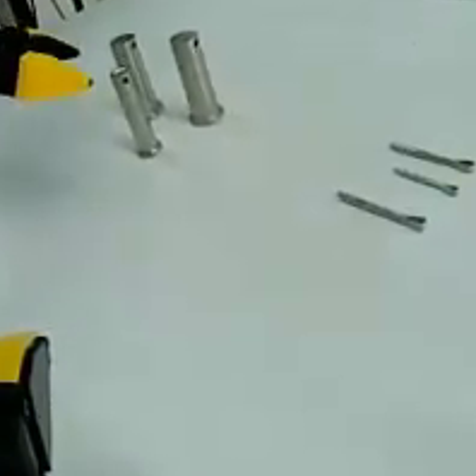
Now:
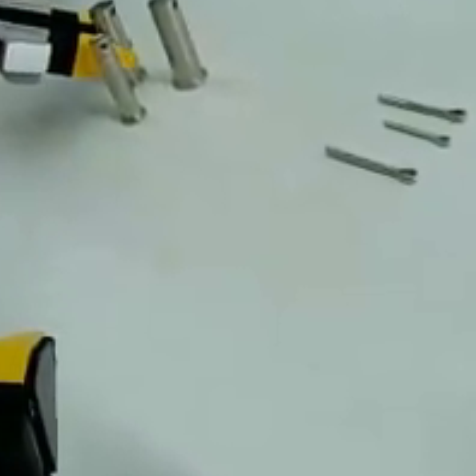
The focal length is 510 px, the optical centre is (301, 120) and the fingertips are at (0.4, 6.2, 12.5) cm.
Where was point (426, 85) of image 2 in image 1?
[435, 130]
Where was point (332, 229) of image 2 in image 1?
[342, 271]
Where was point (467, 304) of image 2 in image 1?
[472, 345]
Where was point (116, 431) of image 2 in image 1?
[115, 461]
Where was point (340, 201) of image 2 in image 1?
[350, 244]
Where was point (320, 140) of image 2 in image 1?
[332, 184]
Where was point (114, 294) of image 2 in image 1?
[120, 323]
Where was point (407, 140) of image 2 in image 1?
[417, 188]
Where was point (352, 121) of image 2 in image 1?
[364, 167]
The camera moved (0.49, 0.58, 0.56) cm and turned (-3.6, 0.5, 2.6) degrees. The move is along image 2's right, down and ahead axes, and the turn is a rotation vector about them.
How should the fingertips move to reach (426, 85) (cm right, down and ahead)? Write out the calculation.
In image 1: (435, 130)
Lens distortion: small
Without the rotation = (435, 130) rotated by (3.6, -0.5, -2.6) degrees = (430, 92)
Shift in y = 92 - 85 = 7 px, too small to triangulate
Depth by eye: about 29.0 cm
Right of the camera: about 7.3 cm
Down from the camera: about -2.1 cm
Offset = (right, down, depth) - fingertips = (7.3, -2.1, 29.0) - (0.4, 6.2, 12.5) = (6.9, -8.3, 16.5) cm
Between the fingers? no
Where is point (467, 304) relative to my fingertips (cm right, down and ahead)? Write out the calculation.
In image 1: (472, 345)
Lens distortion: too large to triangulate
Depth by eye: about 17.6 cm
Right of the camera: about 6.2 cm
Down from the camera: about 6.9 cm
Offset = (right, down, depth) - fingertips = (6.2, 6.9, 17.6) - (0.4, 6.2, 12.5) = (5.8, 0.7, 5.1) cm
Between the fingers? no
